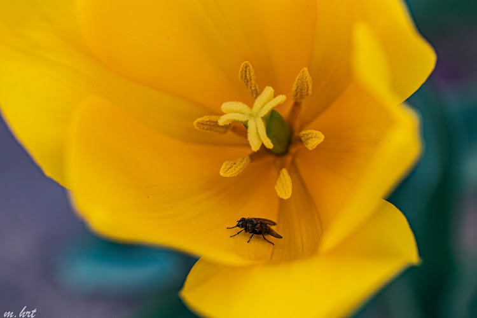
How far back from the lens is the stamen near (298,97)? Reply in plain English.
It's 14.8 cm away.

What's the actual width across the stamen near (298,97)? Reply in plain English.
Approximately 0.3 cm.

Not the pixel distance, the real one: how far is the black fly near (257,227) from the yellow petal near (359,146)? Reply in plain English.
Somewhere around 2.0 cm.

